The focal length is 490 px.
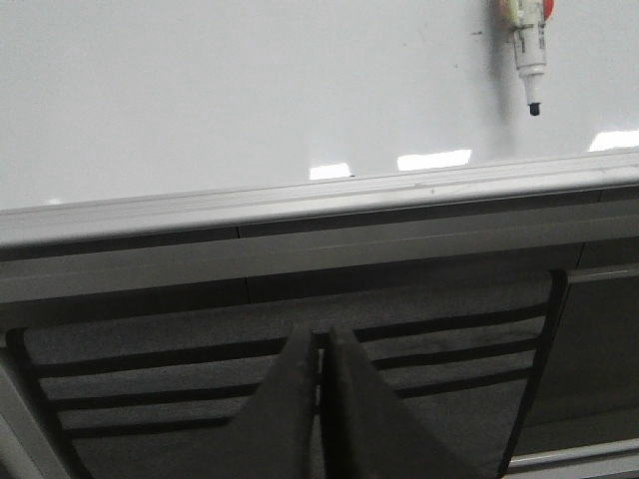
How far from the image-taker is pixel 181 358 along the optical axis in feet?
1.205

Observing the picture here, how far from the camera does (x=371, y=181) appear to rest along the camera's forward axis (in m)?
0.273

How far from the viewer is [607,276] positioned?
0.380 meters

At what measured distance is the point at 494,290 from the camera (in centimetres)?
36.7

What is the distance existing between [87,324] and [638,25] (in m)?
0.394

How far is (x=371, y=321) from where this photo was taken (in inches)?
14.56

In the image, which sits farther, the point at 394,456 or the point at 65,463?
the point at 65,463

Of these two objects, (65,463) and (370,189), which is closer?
(370,189)

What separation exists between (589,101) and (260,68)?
187 millimetres

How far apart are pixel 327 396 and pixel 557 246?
30.3 centimetres

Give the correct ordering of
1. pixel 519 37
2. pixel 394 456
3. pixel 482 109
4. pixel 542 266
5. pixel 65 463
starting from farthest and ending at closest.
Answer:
pixel 65 463, pixel 542 266, pixel 482 109, pixel 519 37, pixel 394 456

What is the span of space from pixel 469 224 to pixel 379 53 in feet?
0.373

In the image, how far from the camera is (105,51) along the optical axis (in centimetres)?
26.5

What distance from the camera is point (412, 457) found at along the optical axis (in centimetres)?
6.6

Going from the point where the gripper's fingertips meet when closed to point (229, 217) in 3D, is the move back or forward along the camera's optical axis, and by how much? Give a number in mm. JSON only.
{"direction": "forward", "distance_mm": 150}

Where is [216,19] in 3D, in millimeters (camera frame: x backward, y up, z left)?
(-268, 108, 56)

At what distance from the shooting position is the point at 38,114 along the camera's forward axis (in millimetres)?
263

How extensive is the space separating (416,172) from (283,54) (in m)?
0.098

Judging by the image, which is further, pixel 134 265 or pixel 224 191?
pixel 134 265

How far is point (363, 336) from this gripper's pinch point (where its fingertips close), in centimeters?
26.9

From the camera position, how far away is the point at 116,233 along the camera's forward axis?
263 millimetres

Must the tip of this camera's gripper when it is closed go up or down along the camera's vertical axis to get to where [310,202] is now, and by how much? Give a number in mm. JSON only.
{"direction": "up", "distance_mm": 43}

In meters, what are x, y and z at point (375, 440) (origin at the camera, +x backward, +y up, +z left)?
(-0.069, -0.031, -0.008)

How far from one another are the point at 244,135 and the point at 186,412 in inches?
9.81

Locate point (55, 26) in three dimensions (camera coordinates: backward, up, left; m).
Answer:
(-0.263, 0.102, 0.140)

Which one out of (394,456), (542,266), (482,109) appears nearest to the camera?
(394,456)

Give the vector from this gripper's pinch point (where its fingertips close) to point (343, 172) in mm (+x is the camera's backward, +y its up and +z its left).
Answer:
(-156, 59, -14)
